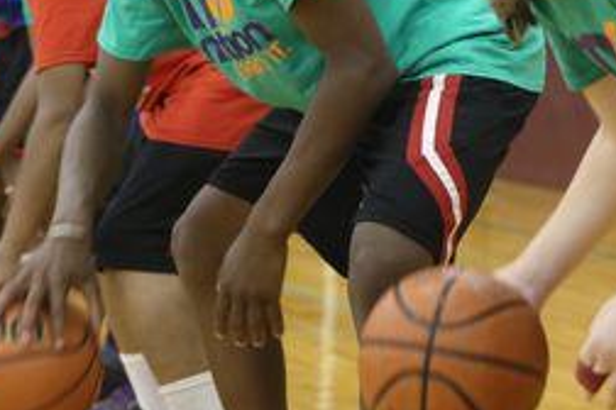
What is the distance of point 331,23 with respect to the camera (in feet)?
11.7

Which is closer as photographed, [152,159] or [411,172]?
[411,172]

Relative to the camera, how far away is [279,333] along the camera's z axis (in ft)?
12.1

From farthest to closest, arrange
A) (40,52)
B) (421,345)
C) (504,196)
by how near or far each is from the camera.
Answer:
(504,196) → (40,52) → (421,345)

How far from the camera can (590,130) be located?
520 inches

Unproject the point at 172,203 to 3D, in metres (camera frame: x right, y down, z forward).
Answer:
(-0.30, 0.00, 4.70)

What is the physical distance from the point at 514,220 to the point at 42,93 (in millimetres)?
7553

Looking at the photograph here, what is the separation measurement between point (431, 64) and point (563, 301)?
4734mm

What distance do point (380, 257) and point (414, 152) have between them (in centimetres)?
22

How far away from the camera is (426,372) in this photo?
2.97 metres

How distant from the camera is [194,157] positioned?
4.66 m

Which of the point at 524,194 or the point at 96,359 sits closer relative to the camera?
the point at 96,359

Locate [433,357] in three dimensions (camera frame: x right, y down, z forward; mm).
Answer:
(176, 213, 2962)

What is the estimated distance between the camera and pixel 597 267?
9.77 meters

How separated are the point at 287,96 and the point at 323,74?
0.31 m

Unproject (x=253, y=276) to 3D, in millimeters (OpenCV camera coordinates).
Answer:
(-91, 120, 3487)

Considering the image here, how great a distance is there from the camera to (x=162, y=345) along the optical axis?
4.72 metres

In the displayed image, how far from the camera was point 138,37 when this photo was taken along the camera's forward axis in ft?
13.5

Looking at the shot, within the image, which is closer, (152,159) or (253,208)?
(253,208)

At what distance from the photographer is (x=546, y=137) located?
13862 mm

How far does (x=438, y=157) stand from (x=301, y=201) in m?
0.34

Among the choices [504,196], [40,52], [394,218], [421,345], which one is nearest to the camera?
[421,345]

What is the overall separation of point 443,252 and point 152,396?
1628mm
